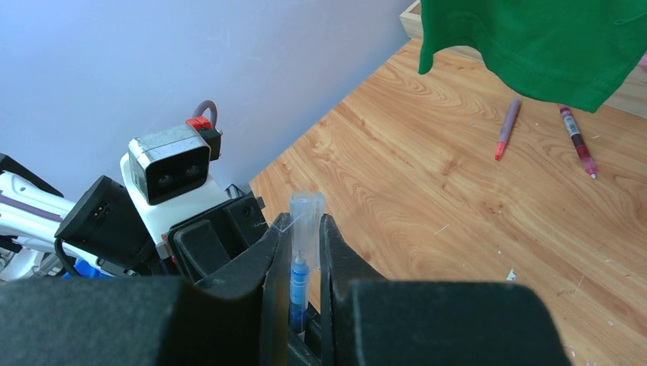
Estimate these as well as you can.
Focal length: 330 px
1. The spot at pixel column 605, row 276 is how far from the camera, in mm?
Its depth is about 295 mm.
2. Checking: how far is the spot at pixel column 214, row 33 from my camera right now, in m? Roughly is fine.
Estimated at 0.58 m.
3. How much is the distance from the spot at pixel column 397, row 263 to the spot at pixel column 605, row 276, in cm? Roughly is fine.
Straight line: 20 cm.
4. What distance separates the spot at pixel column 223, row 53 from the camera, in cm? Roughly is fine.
Maybe 60 cm.
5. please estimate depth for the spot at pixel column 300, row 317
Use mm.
The spot at pixel column 300, row 317 sits about 180 mm away.
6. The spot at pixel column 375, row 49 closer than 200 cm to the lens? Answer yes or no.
yes
